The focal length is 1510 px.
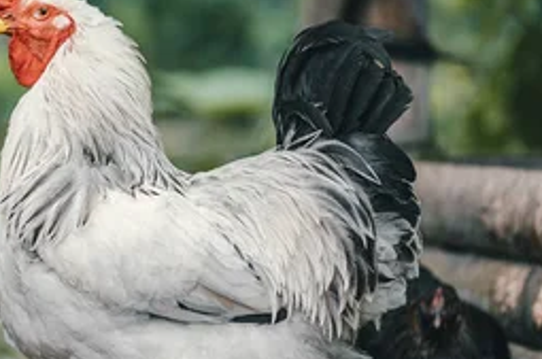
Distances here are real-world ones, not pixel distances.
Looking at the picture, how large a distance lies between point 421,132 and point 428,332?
5.63 ft

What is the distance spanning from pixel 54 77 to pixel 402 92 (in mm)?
1005

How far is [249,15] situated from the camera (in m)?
19.0

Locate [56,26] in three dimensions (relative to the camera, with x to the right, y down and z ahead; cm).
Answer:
(-61, -44, 432)

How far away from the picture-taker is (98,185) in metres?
4.13

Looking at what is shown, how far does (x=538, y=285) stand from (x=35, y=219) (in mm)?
1875

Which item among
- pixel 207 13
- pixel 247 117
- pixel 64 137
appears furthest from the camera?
pixel 207 13

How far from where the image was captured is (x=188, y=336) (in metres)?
3.99

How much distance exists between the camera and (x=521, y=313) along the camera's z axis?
17.0 feet

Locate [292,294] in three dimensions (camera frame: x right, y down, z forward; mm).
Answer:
(58, 311, 4101)

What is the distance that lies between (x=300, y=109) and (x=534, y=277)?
1170 millimetres

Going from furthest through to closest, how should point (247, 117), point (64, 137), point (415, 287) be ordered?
point (247, 117) → point (415, 287) → point (64, 137)

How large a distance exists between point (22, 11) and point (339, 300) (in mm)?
1217

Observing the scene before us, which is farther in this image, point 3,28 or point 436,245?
point 436,245

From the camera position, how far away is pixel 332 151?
4.42 meters

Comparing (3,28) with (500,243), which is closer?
(3,28)

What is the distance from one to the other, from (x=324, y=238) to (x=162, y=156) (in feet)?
1.71

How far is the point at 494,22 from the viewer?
8168mm

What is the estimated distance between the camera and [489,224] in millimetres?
5393

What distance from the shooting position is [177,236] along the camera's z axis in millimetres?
4009

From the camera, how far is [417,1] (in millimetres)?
6427

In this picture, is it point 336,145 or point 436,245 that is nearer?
point 336,145

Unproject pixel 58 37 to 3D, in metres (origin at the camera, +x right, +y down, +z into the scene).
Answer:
(-0.61, -0.41, 4.31)
